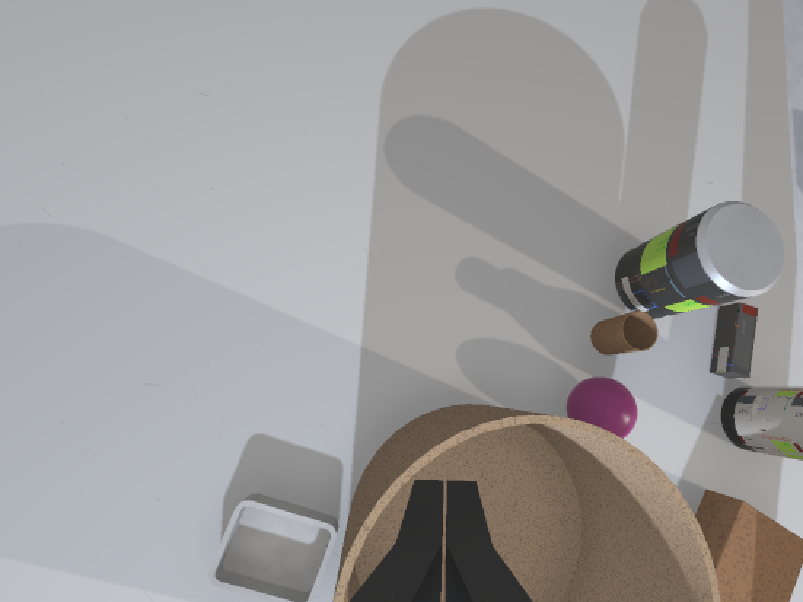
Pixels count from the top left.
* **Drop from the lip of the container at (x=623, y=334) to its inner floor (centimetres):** 4.4 cm
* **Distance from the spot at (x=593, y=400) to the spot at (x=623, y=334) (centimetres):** 6.1 cm
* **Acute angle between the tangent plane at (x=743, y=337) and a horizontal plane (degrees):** 1 degree
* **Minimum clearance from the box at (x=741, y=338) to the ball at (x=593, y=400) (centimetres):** 11.2 cm
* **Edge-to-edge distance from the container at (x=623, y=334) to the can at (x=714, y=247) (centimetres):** 1.8 cm
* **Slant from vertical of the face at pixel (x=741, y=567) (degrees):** 90 degrees
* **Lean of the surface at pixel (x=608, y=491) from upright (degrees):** 0 degrees
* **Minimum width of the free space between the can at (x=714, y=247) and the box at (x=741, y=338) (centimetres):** 4.6 cm
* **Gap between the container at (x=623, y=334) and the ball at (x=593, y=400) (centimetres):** 2.6 cm
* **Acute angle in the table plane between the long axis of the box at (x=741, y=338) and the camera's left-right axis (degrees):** 74 degrees
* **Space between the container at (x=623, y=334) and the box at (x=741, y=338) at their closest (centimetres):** 9.7 cm
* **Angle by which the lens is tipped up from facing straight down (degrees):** 12 degrees
